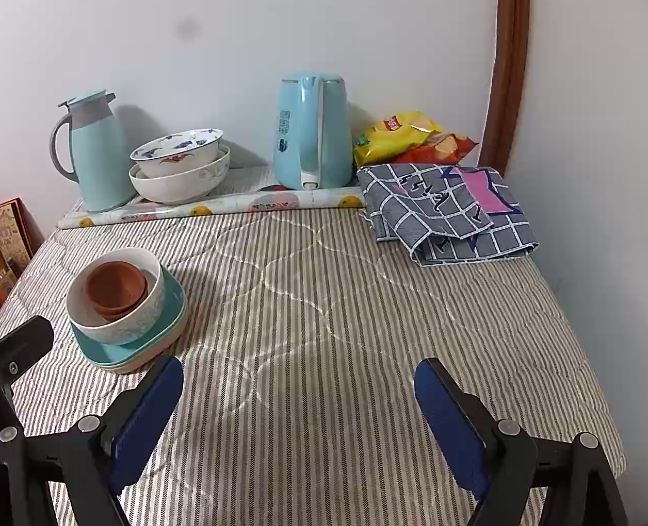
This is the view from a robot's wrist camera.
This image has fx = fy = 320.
Please report the distance between the lens and the spot at pixel 336,499.
1) 63 cm 2) 21 cm 3) 36 cm
2
Is it the spot at pixel 334,178 or the spot at pixel 46,361 that's farther from the camera?
1) the spot at pixel 334,178 2) the spot at pixel 46,361
1
Please tell me the depth of the spot at pixel 464,78 as seen from the camera.
1) 93 cm 2) 57 cm 3) 153 cm
2
What's the depth of the spot at pixel 337,442 in this frame?
1) 25 cm 2) 12 cm
1
Estimate the camera's range to the spot at pixel 458,241.
1) 44 cm 2) 72 cm
1
How far away does the spot at pixel 492,94 sit from the point where this was shot?
1) 34 cm 2) 58 cm
2
